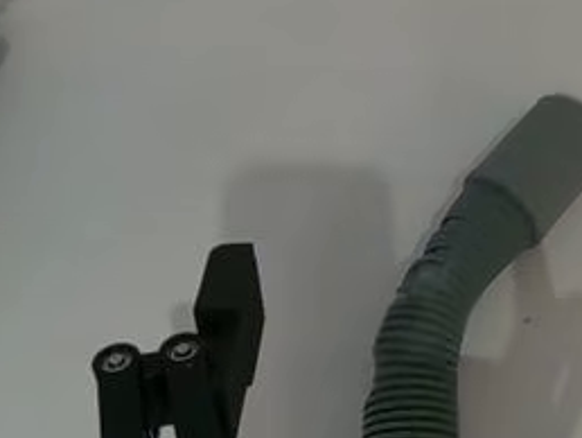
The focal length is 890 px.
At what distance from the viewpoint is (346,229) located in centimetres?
30.7

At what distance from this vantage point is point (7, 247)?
12.74 inches

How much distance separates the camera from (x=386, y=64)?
1.087ft

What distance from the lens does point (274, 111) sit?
32.9 cm

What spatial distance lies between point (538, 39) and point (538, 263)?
9.2 centimetres

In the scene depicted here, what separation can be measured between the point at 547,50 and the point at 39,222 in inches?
7.67

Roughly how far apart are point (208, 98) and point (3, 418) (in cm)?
12.8

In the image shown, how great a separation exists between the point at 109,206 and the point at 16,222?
33 millimetres

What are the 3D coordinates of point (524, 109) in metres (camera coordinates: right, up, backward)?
(0.085, 0.040, -0.315)

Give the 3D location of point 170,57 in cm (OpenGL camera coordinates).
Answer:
(-4.5, 6.2, -34.6)

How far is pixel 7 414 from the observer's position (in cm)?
29.8

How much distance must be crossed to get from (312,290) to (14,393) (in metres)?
0.10

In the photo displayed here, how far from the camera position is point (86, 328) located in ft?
1.00

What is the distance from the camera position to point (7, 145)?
13.44 inches

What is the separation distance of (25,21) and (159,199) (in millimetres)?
100

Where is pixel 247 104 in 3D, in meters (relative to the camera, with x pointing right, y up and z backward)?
(-0.016, 0.043, -0.332)

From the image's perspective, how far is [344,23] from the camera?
34.1cm

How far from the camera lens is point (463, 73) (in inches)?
12.79
